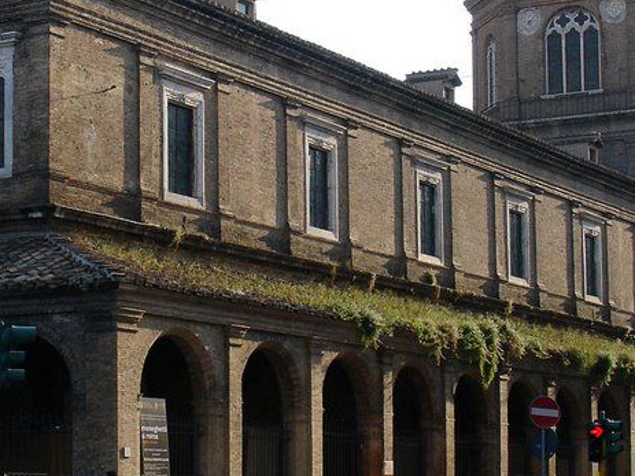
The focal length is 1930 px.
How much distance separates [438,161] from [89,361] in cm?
1923

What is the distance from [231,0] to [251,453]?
11613 millimetres

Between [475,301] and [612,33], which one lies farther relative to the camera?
[612,33]

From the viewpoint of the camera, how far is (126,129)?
1492 inches

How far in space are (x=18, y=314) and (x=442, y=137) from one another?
1951 cm

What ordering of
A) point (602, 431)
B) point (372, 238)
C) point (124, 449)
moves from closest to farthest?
point (124, 449) < point (602, 431) < point (372, 238)

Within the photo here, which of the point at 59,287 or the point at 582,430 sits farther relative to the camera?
the point at 582,430

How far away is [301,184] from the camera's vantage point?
142ft

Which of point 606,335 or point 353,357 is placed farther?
point 606,335

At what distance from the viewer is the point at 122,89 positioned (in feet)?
124

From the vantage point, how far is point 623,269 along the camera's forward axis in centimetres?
6150

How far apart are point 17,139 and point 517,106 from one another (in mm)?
38166

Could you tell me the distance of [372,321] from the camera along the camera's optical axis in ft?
132

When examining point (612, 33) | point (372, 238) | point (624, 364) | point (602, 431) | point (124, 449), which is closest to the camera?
point (124, 449)

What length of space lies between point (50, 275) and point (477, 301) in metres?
19.4

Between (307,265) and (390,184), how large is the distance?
5626 mm

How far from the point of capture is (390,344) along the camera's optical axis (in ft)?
137

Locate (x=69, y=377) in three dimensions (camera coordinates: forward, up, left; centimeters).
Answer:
(3441, -250, 443)

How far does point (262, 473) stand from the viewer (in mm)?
37737

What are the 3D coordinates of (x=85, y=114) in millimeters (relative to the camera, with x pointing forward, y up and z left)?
(36594, 2350, 4410)

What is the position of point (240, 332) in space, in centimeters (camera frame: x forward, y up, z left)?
(3621, -177, 144)

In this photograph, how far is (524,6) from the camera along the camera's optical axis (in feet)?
237

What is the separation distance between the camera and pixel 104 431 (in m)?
32.1
